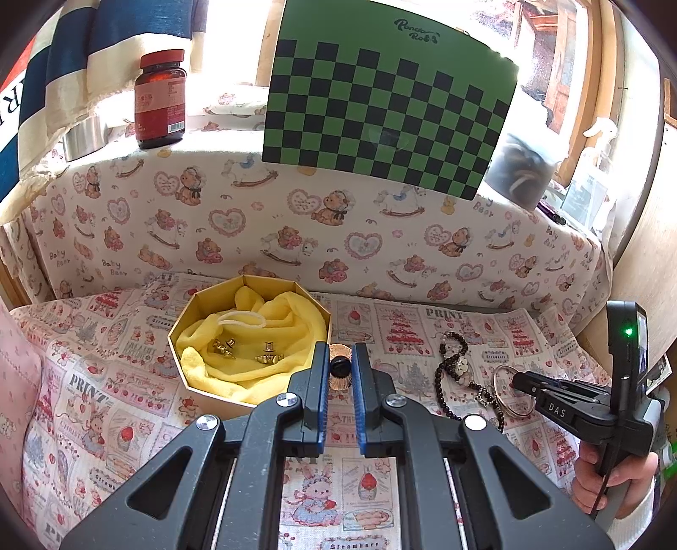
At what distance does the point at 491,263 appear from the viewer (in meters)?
0.273

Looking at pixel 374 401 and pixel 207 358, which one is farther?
pixel 207 358

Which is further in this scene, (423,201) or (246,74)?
(246,74)

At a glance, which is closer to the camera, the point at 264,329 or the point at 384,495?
the point at 384,495

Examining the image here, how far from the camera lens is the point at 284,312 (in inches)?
8.31

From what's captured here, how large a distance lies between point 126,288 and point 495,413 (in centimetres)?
46.0

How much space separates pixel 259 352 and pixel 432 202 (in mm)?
199

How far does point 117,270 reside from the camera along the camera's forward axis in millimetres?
248

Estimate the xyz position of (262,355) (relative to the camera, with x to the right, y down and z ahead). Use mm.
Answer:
(-58, 57, 192)

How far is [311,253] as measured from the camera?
25.8cm

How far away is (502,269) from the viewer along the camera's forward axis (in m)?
0.280

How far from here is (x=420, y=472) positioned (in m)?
0.046

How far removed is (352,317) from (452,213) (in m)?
0.146

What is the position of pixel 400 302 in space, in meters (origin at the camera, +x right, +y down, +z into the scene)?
(0.078, 0.023, 0.308)

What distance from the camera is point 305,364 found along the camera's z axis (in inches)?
6.75

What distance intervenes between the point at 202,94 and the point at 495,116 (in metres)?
0.321

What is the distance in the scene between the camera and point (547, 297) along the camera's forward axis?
1.060 feet

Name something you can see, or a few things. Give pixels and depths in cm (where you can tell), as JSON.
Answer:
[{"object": "metal cup", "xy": [84, 136]}, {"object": "green checkered board", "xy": [388, 109], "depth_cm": 14.5}, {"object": "black bead necklace", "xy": [452, 380]}, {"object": "octagonal gold box", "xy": [192, 305], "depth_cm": 19.3}, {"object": "red pill bottle", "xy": [161, 99], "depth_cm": 15.4}]
